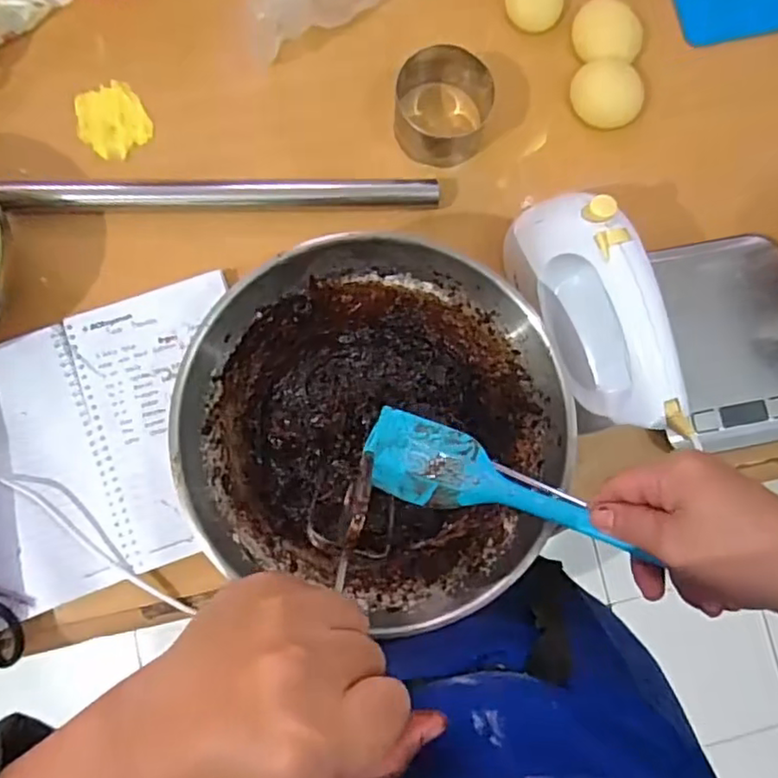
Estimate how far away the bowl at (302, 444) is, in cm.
45.3
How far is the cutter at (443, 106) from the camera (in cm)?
51.9
